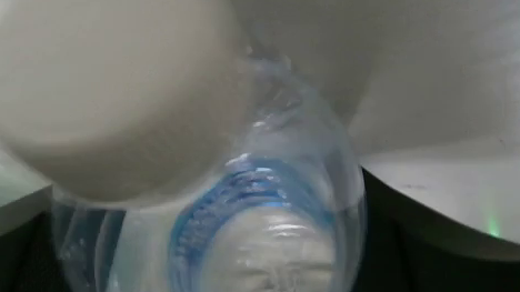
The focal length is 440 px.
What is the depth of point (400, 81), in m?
0.11
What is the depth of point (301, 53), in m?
0.10
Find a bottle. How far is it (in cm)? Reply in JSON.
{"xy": [208, 213], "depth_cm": 12.5}
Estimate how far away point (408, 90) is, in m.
0.11
